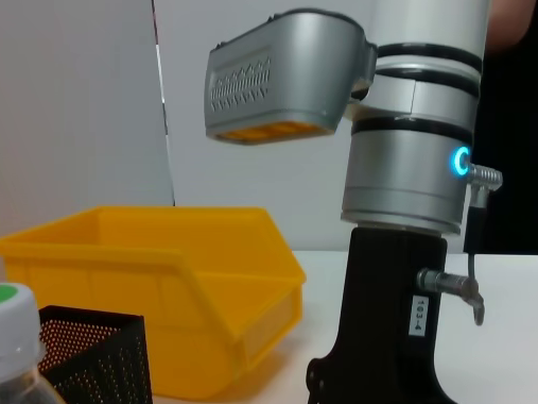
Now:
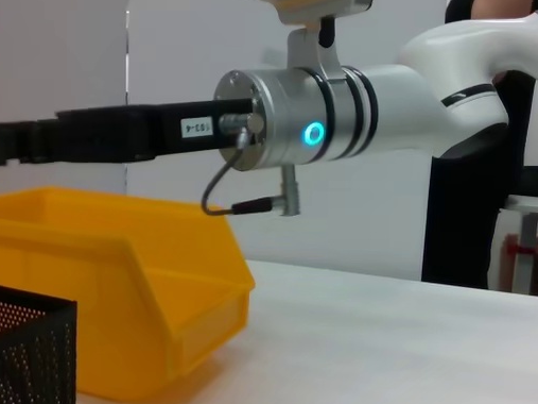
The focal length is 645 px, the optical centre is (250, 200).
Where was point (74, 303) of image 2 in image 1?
[141, 317]
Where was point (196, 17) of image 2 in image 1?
[220, 22]
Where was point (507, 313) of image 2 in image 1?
out of view
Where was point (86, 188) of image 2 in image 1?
[136, 200]
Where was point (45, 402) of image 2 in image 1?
out of view
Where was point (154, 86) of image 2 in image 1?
[188, 94]
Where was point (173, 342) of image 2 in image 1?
[234, 342]
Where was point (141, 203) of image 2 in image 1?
[189, 212]
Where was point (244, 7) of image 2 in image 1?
[265, 7]
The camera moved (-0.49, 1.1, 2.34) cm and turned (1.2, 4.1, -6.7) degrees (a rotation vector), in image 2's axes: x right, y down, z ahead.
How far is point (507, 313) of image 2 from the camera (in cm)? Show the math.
In image 1: out of view, so can't triangulate
Depth by eye ≈ 68.9 cm
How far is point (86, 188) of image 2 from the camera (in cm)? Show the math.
In image 1: (136, 200)
Lens distortion: small
With the camera's turn undone = (136, 200) rotated by (-1.2, -4.1, 6.7) degrees = (88, 197)
Parallax in y = 197 − 188 = 9 px, too small to triangulate
Depth by eye ≈ 80.9 cm
